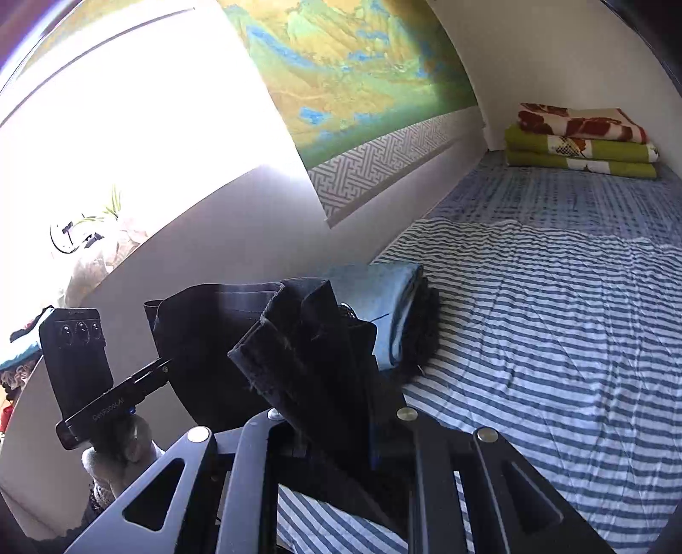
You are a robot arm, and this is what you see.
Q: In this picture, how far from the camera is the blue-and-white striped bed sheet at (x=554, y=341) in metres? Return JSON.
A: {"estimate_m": 0.347}
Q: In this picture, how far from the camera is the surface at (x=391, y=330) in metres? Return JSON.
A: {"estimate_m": 0.429}
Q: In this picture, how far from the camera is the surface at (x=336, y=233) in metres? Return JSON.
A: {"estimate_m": 0.727}
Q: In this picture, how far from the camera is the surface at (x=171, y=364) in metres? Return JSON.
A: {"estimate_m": 0.184}
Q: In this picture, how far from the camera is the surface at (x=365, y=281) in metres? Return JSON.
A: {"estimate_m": 0.572}
